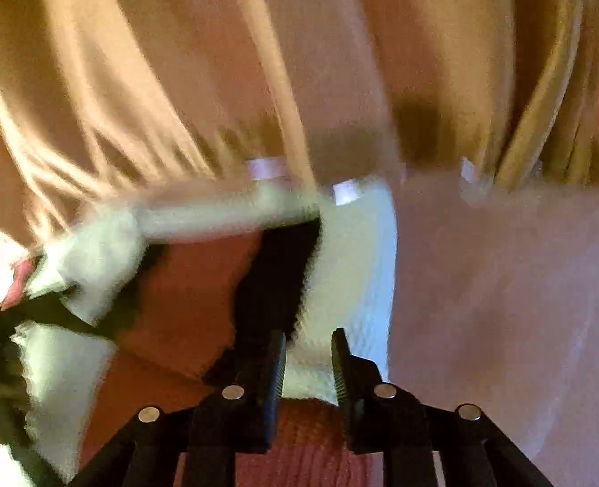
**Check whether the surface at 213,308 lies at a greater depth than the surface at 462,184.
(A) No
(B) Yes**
A

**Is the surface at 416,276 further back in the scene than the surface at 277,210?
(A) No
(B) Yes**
A

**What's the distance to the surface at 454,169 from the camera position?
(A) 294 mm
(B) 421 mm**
A

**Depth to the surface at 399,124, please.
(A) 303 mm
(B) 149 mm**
A

